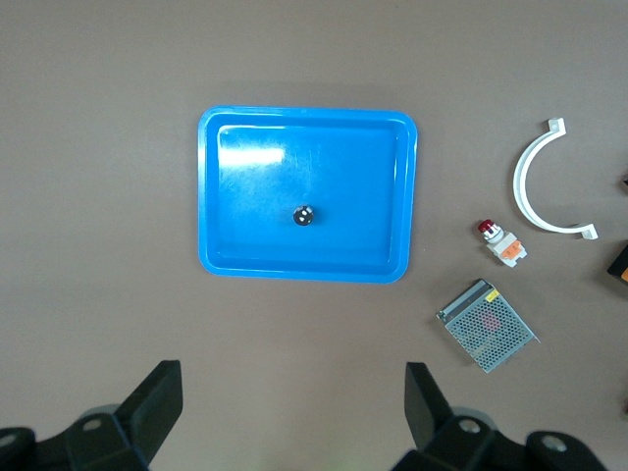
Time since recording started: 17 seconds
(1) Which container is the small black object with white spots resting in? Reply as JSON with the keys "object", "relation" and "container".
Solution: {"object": "small black object with white spots", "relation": "in", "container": "blue tray"}
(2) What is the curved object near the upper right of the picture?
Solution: It is a white C-shaped piece that looks like a plastic handle or bracket.
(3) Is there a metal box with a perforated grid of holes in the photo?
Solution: Yes, there is.
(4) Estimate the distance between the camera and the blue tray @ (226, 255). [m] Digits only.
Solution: 0.627
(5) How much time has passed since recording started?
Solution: 17 seconds
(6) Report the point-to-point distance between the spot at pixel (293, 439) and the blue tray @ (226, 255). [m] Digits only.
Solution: 0.351
